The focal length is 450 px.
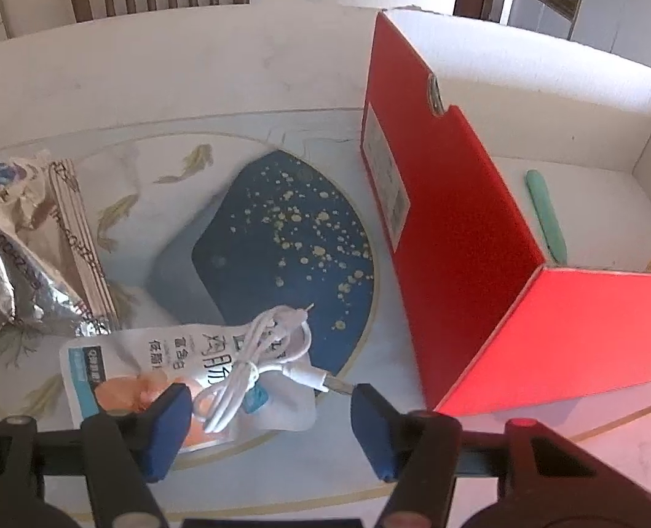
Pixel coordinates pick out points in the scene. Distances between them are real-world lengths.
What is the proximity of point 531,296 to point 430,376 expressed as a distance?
0.088 meters

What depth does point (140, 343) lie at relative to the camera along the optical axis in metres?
0.199

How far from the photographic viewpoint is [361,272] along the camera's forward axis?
258 mm

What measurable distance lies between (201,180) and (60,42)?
37.4 centimetres

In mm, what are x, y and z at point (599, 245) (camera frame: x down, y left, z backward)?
(-15, -202, -294)

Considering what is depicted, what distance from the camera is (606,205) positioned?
32.7 cm

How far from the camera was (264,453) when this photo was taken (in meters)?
0.185

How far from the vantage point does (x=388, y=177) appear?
0.868 ft

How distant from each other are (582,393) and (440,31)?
0.760 feet

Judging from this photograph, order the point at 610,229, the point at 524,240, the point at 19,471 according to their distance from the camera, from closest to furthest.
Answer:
the point at 19,471
the point at 524,240
the point at 610,229

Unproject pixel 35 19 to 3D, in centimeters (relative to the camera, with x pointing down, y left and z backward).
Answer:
(-70.4, 77.9, -95.3)

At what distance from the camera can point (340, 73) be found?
16.50 inches

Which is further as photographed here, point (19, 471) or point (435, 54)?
point (435, 54)

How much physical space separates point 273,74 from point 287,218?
200 millimetres

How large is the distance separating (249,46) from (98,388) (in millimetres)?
397

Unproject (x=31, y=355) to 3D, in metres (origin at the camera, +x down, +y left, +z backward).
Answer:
(0.047, 0.151, -0.199)

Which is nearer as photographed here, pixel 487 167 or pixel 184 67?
pixel 487 167

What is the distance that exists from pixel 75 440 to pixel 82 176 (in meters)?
0.271

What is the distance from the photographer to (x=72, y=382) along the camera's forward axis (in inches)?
6.97

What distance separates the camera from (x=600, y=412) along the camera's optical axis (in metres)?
0.210

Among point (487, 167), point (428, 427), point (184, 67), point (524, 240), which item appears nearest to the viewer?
point (428, 427)

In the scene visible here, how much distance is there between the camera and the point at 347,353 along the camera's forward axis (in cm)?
22.3

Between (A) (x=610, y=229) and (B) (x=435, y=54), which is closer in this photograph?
(B) (x=435, y=54)
